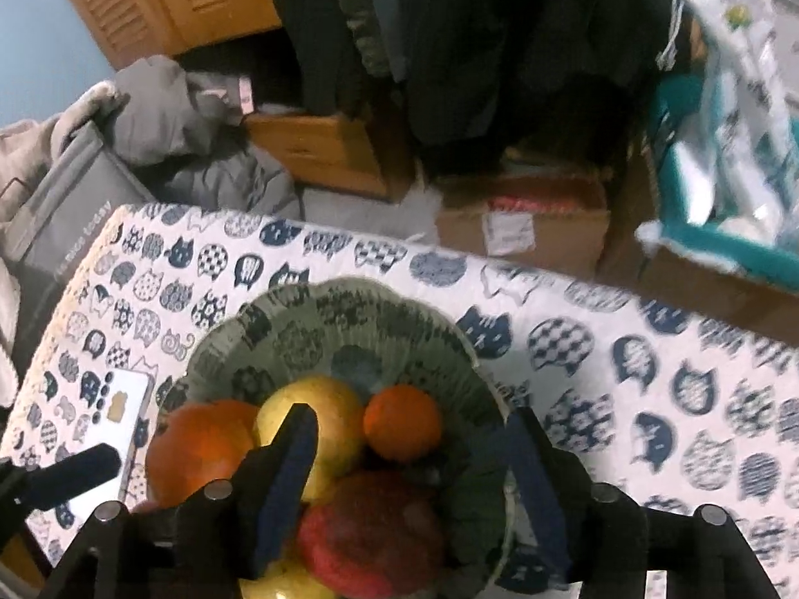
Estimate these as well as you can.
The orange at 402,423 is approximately 4.2 centimeters in width.
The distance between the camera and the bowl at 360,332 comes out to 28.3 centimeters.
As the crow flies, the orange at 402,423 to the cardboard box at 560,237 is 47.1 centimeters.
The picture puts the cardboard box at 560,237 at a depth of 57.4 centimeters.
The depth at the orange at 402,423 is 20.7 centimeters.
